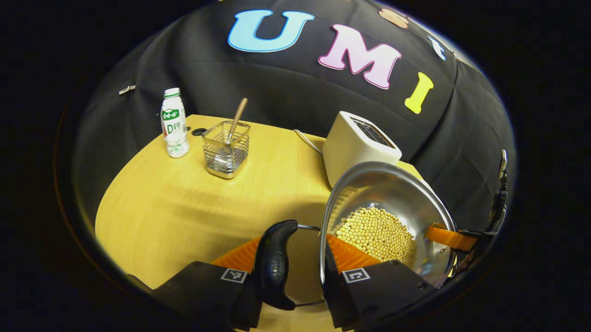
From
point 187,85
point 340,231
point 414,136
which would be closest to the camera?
point 340,231

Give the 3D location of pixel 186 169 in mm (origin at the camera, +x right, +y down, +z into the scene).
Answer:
(-260, 1, 286)

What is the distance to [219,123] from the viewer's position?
0.296 metres

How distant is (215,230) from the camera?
20.7cm

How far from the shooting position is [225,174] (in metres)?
0.293

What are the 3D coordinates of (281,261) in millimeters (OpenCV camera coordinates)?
(-9, 72, 82)

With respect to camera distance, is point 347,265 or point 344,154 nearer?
point 347,265

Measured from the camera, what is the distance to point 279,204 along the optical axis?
29.2 centimetres

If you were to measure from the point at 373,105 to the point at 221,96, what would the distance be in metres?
0.703

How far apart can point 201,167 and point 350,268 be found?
361 millimetres

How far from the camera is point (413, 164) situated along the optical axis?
866 mm

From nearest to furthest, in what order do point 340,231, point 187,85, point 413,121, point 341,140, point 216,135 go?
1. point 340,231
2. point 216,135
3. point 341,140
4. point 187,85
5. point 413,121

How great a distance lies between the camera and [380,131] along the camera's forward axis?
34.4 cm

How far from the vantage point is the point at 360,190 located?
0.206 m

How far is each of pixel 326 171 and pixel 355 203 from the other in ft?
0.655

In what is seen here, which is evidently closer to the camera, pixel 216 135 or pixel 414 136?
pixel 216 135

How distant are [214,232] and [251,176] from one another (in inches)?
6.67

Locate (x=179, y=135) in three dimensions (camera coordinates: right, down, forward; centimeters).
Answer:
(-28.3, -9.4, 27.1)

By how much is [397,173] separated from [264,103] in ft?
1.924

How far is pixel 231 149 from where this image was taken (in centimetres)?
26.2

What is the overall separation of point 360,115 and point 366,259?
0.713 m

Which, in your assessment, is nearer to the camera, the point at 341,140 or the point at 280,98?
the point at 341,140

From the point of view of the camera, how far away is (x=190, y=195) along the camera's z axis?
0.240m
